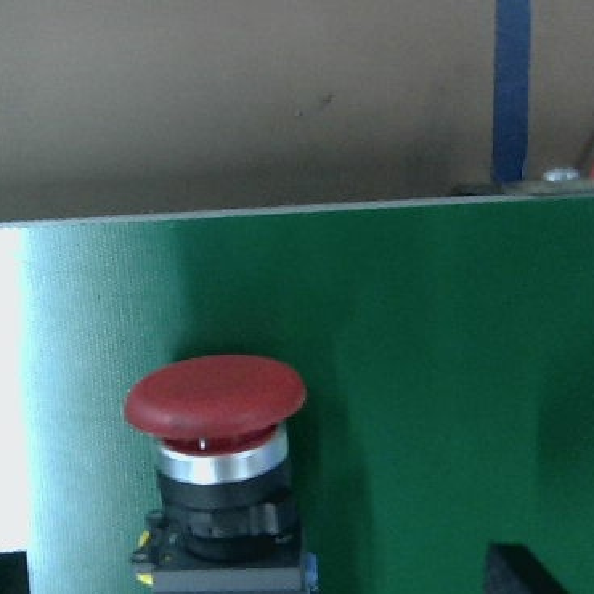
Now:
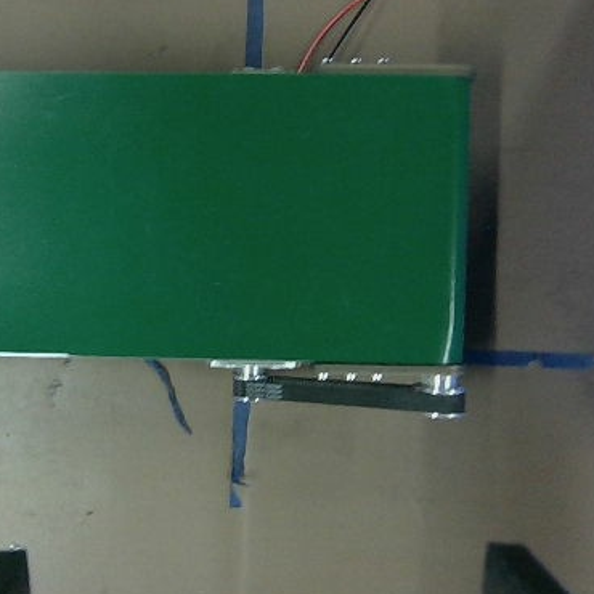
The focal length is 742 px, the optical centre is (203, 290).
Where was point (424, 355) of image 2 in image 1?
out of view
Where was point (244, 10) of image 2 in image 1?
[491, 9]
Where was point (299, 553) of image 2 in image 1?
out of view
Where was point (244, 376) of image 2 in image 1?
out of view
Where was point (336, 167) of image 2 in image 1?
out of view
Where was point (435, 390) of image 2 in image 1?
out of view
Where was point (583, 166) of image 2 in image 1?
out of view
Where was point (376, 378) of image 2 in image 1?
out of view
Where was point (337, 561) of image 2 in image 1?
out of view
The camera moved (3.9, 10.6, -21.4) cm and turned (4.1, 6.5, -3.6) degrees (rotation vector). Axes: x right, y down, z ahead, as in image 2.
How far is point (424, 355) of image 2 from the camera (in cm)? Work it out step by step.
Same point in image 1: out of view, so can't triangulate
Estimated depth ≈ 38.7 cm
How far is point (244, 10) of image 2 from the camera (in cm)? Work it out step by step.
Same point in image 1: (491, 9)
Lens distortion: small
With the camera's turn undone = (491, 9) rotated by (-4.1, -6.5, 3.6) degrees = (407, 92)
Parallax in x = 407 - 244 = 163 px
Pixels from centre = 407 - 203 = 204 px
Depth = (focal length * move right - pixels from centre * move ahead) / parallax = (742 * 3.9 - 204 * (-21.4)) / 163 = (2893.8 - (-4365.6)) / 163 = 7259.4 / 163 = 44.5 cm
